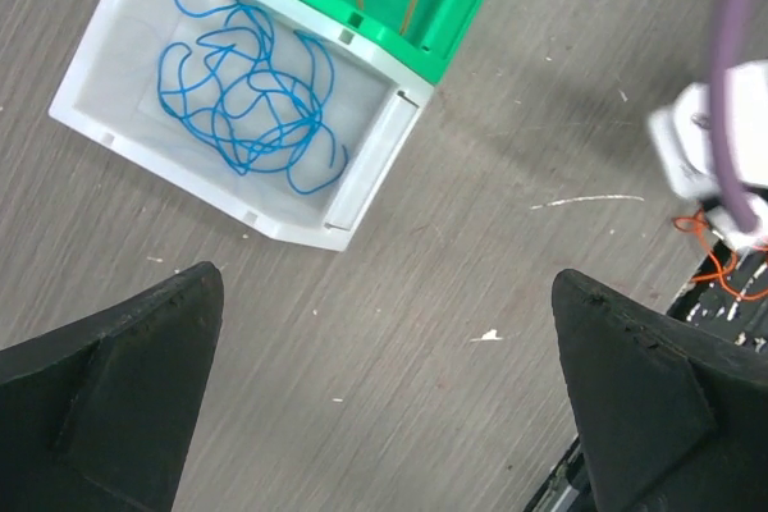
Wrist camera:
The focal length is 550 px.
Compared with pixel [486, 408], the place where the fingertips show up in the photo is higher.
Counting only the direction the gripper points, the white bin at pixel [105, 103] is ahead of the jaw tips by 17.5 centimeters.
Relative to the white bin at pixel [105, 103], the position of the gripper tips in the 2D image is lower.
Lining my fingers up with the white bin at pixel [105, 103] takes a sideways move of 16.9 centimeters left.
